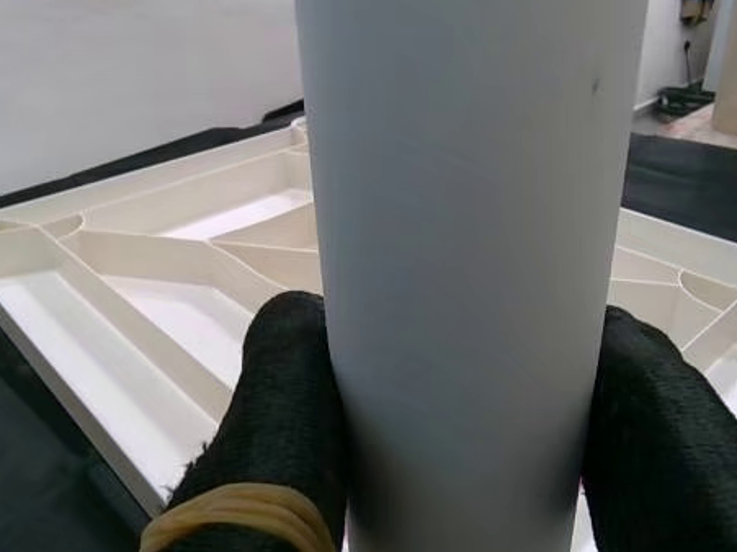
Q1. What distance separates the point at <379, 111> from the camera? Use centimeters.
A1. 6.2

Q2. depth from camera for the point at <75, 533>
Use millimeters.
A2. 285

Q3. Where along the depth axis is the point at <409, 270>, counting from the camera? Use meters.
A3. 0.066

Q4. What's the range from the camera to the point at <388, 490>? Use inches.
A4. 3.1

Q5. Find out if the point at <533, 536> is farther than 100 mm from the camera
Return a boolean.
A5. false

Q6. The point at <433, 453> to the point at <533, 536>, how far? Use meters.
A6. 0.019

